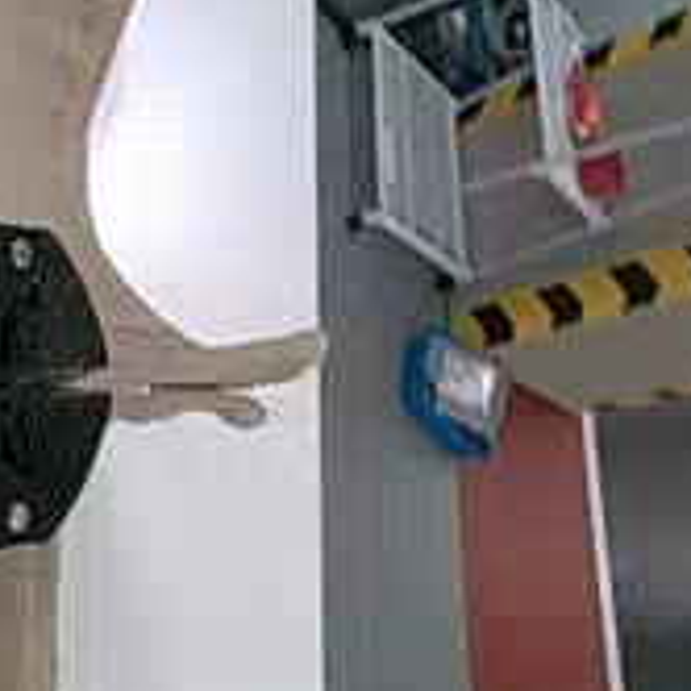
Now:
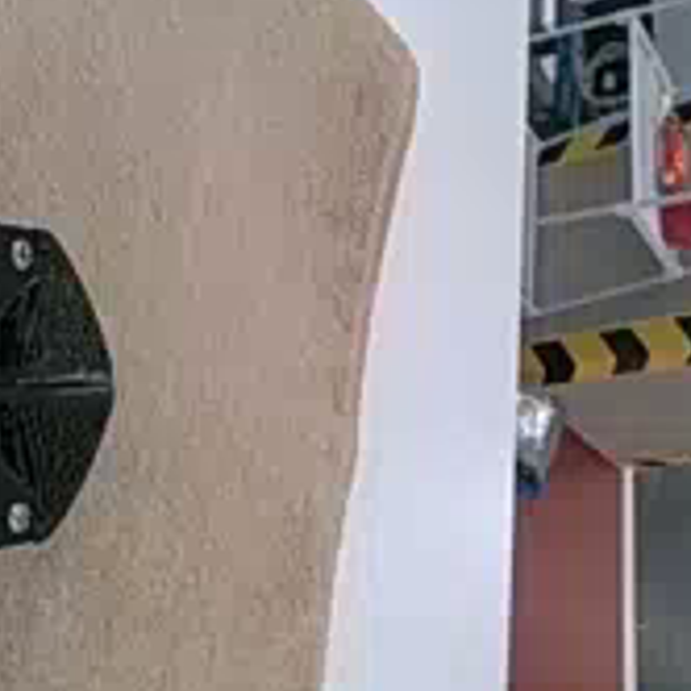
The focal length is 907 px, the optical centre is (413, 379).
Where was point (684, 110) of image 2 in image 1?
[593, 56]
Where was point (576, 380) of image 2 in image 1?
[517, 339]
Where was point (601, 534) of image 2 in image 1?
[566, 481]
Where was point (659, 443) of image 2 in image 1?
[612, 388]
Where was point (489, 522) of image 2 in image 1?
[289, 612]
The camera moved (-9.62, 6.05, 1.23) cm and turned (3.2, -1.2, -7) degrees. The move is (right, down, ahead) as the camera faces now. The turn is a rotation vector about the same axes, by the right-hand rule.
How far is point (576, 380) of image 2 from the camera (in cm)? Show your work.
Same point in image 1: (517, 339)
Lens distortion: small
Without the rotation = (517, 339) rotated by (-3.2, 1.2, 7) degrees = (537, 404)
Parallax in x = 537 - 576 = -39 px
Pixels from centre = 537 - 413 = 124 px
Depth = (focal length · move right - pixels from centre · move ahead) / parallax = (907 · (-9.62) - 124 · 1.23) / (-39) = (-8725.34 - 152.52) / (-39) = -8877.86 / (-39) = 227.6 cm
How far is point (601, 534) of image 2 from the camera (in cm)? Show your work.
Same point in image 1: (566, 481)
Lens distortion: small
Without the rotation = (566, 481) rotated by (-3.2, 1.2, 7) degrees = (570, 552)
Parallax in x = 570 - 601 = -31 px
Pixels from centre = 570 - 413 = 157 px
Depth = (focal length · move right - pixels from centre · move ahead) / parallax = (907 · (-9.62) - 157 · 1.23) / (-31) = (-8725.34 - 193.11) / (-31) = -8918.45 / (-31) = 287.7 cm
